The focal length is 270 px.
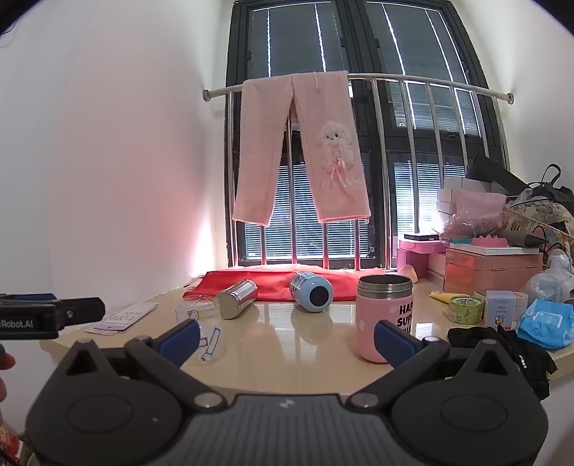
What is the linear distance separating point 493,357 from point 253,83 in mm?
1288

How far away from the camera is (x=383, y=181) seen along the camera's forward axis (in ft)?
3.42

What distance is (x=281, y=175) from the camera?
44.16 inches

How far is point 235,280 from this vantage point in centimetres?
88.5

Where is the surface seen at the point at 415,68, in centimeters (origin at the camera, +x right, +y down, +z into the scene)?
(68.1, -103.0, 104.4)

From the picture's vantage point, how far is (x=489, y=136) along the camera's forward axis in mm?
950

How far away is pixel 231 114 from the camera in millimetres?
1100

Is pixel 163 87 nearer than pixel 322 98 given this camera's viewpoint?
Yes

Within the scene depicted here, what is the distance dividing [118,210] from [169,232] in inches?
10.65

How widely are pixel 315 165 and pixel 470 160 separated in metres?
0.73

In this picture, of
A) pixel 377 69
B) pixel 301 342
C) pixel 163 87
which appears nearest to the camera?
pixel 301 342

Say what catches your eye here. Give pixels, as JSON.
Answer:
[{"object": "pink cup", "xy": [384, 317]}]

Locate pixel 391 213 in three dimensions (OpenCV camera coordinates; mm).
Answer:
(439, -201, 1085)

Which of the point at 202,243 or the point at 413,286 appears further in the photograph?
the point at 202,243

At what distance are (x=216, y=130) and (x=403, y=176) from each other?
0.93 metres

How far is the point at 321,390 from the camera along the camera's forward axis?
297 millimetres

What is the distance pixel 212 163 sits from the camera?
1.22m

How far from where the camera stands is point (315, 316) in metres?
0.58
